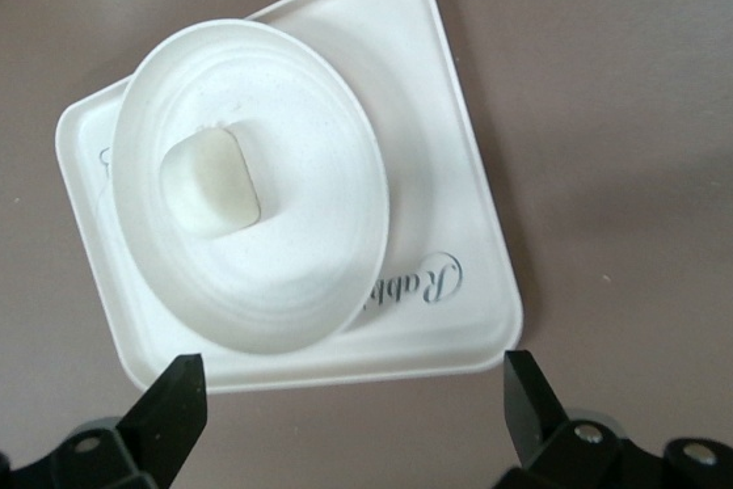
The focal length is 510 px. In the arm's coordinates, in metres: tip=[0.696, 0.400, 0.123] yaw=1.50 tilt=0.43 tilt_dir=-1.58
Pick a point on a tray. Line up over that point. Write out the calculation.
Tray: at (442, 312)
Going straight down, the gripper lands at: (460, 258)
Error right in the image ≈ -0.011 m
Error up in the image ≈ -0.033 m
Image right, in the arm's axes = (cos(yaw), sin(yaw)) = (cos(1.50), sin(1.50)) = (0.071, 0.997)
Image up, in the arm's axes = (-sin(yaw), cos(yaw)) = (-0.997, 0.071)
Move = error right × image right + error up × image up = -0.011 × (0.071, 0.997) + (-0.033) × (-0.997, 0.071) = (0.032, -0.013) m
New position = tip + move = (0.696, 0.400) + (0.032, -0.013) = (0.728, 0.387) m
Distance to move = √(0.032² + (-0.013)²) = 0.035 m
Lined up already (within 0.02 m)? 0.035 ≥ 0.02, so no
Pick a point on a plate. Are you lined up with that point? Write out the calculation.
Plate: at (270, 286)
Going straight down, the gripper lands at: (460, 258)
Error right in the image ≈ -0.124 m
Error up in the image ≈ -0.033 m
Image right, in the arm's axes = (cos(yaw), sin(yaw)) = (cos(1.50), sin(1.50)) = (0.071, 0.997)
Image up, in the arm's axes = (-sin(yaw), cos(yaw)) = (-0.997, 0.071)
Move = error right × image right + error up × image up = -0.124 × (0.071, 0.997) + (-0.033) × (-0.997, 0.071) = (0.024, -0.126) m
New position = tip + move = (0.696, 0.400) + (0.024, -0.126) = (0.720, 0.274) m
Distance to move = √(0.024² + (-0.126)²) = 0.128 m
Lined up (within 0.02 m)? 0.128 ≥ 0.02, so no
